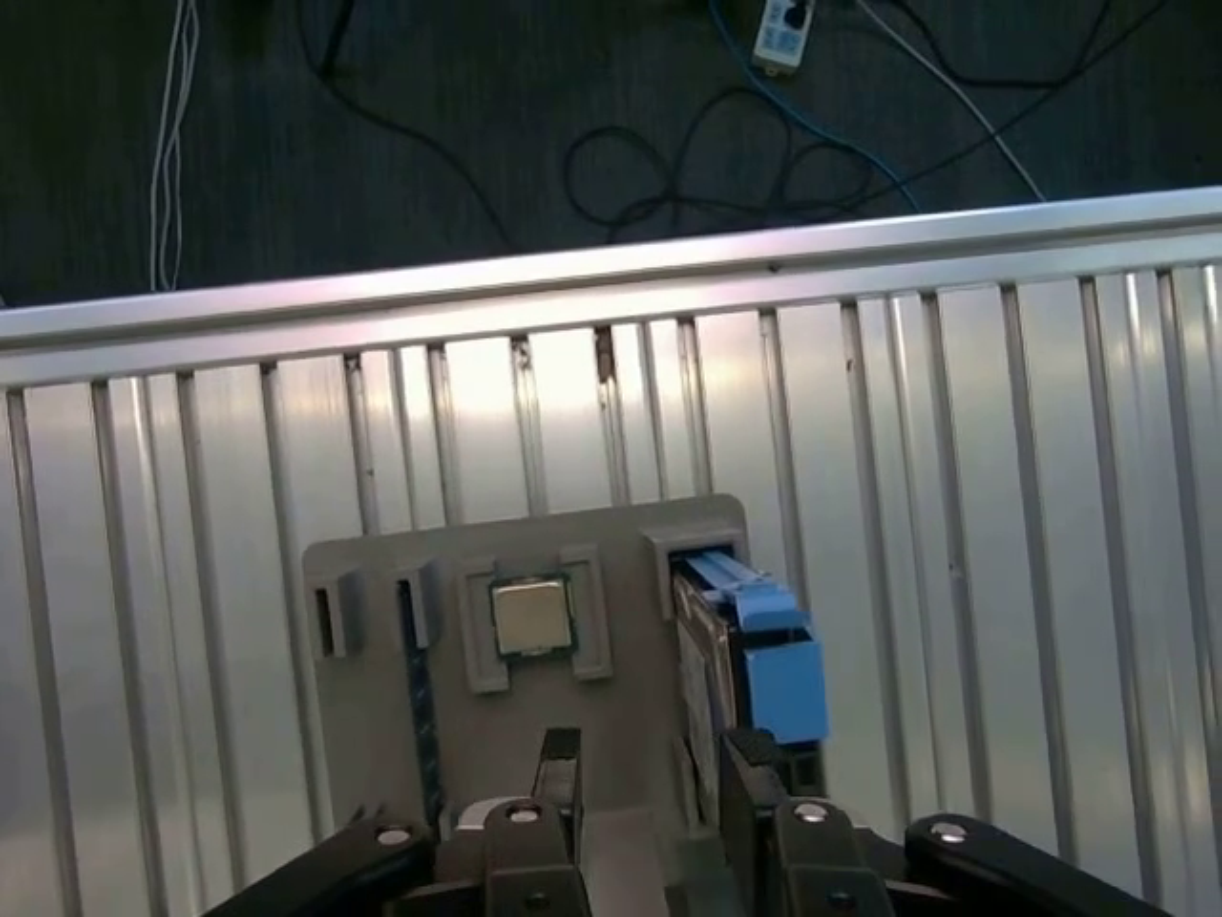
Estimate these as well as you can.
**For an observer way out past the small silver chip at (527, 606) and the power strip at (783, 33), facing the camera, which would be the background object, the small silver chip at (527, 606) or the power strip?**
The small silver chip.

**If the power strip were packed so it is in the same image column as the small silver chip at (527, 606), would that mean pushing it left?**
Yes.

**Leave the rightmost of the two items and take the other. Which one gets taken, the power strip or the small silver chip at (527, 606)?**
The small silver chip.

